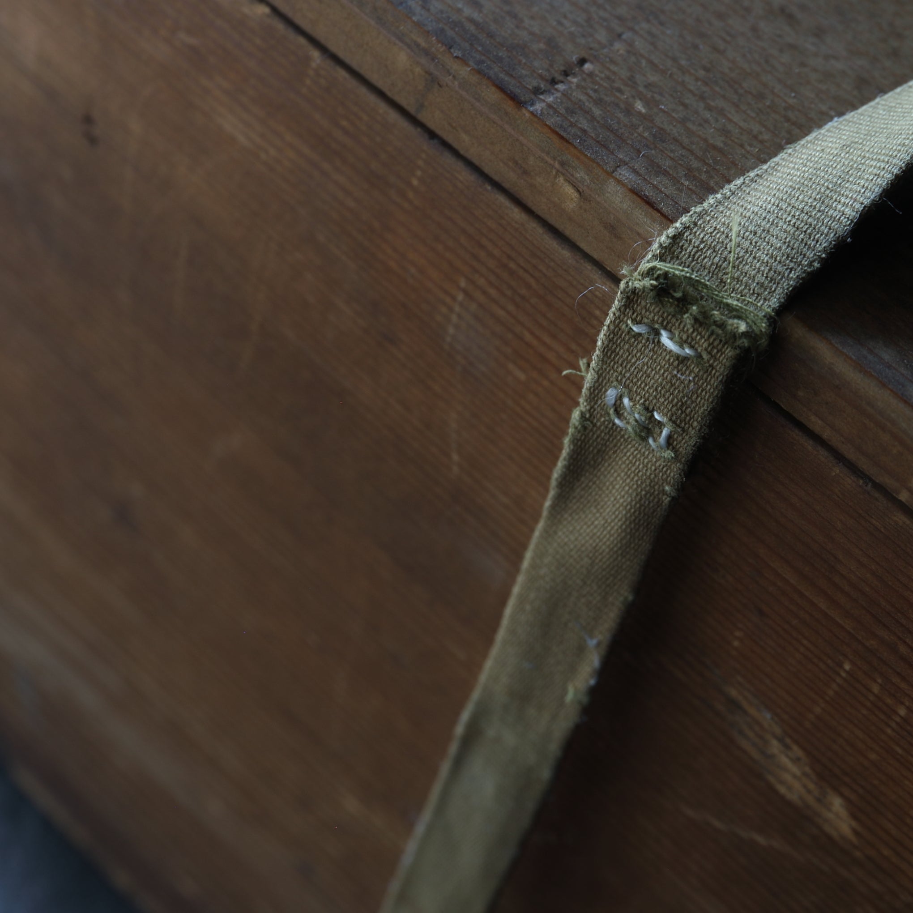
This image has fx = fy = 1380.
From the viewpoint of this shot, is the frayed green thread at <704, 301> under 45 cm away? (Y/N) Y
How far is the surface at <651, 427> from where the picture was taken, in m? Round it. 0.23
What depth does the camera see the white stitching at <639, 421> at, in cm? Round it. 23
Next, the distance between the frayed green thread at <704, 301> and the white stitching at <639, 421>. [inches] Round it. 1
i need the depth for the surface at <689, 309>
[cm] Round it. 22
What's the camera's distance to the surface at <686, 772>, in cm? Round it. 28
